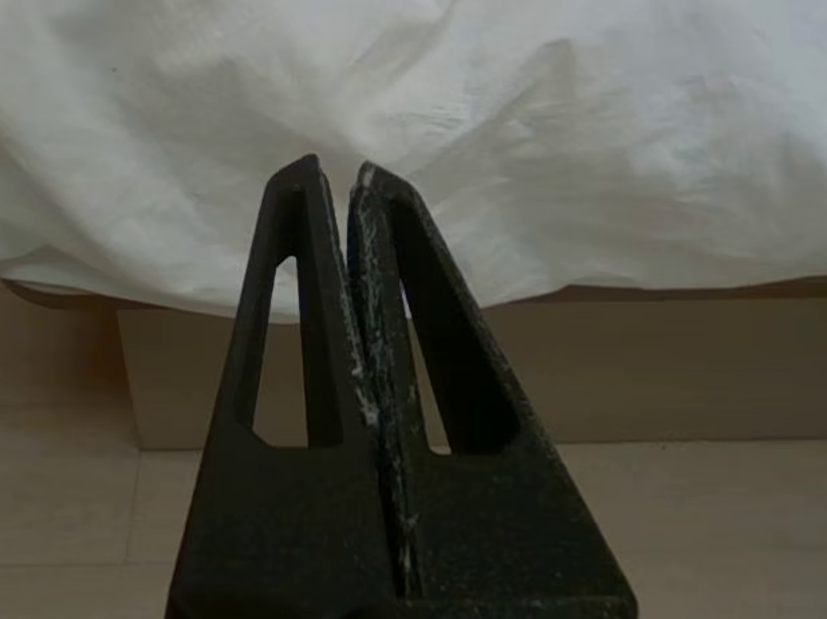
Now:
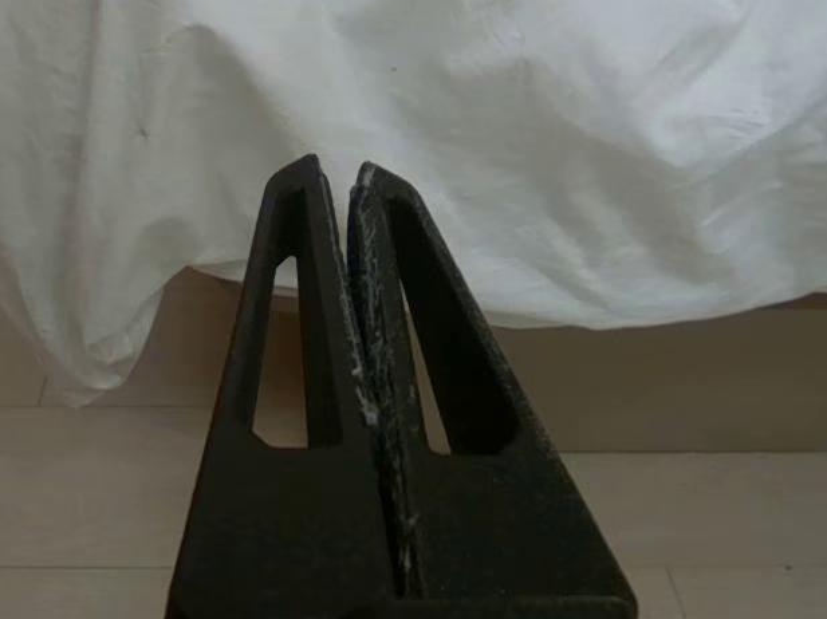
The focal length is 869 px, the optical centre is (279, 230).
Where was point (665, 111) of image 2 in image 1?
[367, 109]
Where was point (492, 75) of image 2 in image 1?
[199, 75]
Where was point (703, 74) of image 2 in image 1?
[402, 72]
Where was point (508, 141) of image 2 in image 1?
[226, 139]
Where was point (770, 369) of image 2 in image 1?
[574, 361]
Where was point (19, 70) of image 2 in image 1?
out of view
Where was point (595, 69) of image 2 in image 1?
[293, 67]
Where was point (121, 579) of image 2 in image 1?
out of view
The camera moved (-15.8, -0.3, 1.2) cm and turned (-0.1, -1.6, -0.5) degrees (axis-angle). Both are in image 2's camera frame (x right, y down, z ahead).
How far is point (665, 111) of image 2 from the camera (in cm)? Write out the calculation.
In image 1: (367, 109)
Lens distortion: small
Without the rotation = (367, 109) rotated by (0.1, 1.6, 0.5) degrees = (393, 108)
Shift in x = 393 - 665 = -272 px
Pixels from centre = 393 - 279 = 114 px
Depth = (focal length * move right - pixels from centre * move ahead) / shift = (869 * (-15.8) - 114 * 1.2) / (-272) = (-13730.2 - 136.8) / (-272) = -13867 / (-272) = 51.0 cm
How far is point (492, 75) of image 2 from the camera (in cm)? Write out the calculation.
In image 1: (199, 75)
Lens distortion: small
Without the rotation = (199, 75) rotated by (0.1, 1.6, 0.5) degrees = (225, 73)
Shift in x = 225 - 492 = -267 px
Pixels from centre = 225 - 279 = -54 px
Depth = (focal length * move right - pixels from centre * move ahead) / shift = (869 * (-15.8) - (-54) * 1.2) / (-267) = (-13730.2 - (-64.8)) / (-267) = -13665.4 / (-267) = 51.2 cm
